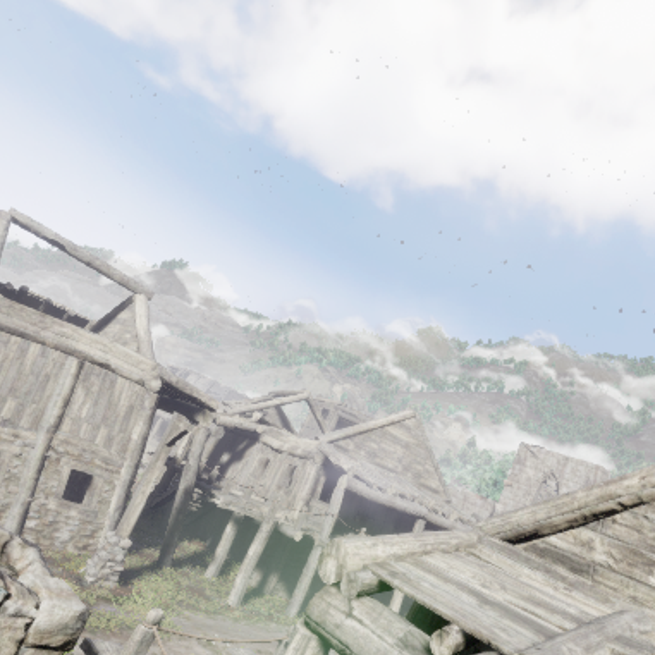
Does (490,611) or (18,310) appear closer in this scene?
(490,611)

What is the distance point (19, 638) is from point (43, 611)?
0.88 ft

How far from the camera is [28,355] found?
15.8 metres

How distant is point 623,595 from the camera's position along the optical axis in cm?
545

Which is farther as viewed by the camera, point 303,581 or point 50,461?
point 303,581

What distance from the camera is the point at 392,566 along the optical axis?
5.37 metres

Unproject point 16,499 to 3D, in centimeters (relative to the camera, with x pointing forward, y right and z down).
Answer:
(1527, -813, 469)

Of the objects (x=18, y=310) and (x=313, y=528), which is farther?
(x=313, y=528)

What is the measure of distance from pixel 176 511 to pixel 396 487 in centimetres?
844

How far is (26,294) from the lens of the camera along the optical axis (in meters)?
22.4

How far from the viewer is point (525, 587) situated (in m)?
5.43

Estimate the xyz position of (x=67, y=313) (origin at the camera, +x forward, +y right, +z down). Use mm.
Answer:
(23069, -9907, -287)

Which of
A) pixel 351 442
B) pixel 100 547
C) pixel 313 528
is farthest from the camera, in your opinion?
pixel 351 442

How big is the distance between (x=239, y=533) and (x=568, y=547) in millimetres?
18732

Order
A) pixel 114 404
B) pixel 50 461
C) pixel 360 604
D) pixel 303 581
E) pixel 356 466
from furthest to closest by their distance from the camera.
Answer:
pixel 356 466, pixel 303 581, pixel 114 404, pixel 50 461, pixel 360 604

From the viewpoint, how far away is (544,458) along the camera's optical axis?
35460mm

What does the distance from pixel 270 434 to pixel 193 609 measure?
10.4 metres

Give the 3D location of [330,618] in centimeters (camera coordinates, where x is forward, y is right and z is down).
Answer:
(496, 4, 278)

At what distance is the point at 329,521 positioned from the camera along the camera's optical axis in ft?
62.3

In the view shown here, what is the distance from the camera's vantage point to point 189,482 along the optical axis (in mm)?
18183

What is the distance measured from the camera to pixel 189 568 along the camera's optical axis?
19.1m

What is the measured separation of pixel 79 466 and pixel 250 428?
9.51 m

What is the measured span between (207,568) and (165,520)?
12.8 ft
